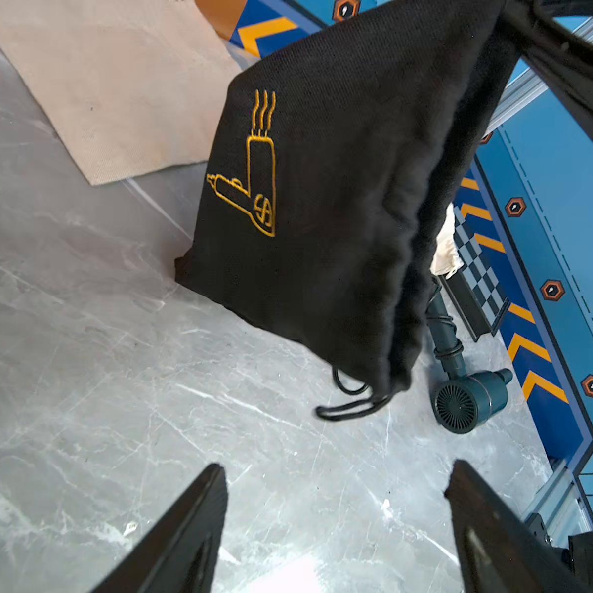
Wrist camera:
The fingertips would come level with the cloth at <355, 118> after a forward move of 11.1 centimeters.
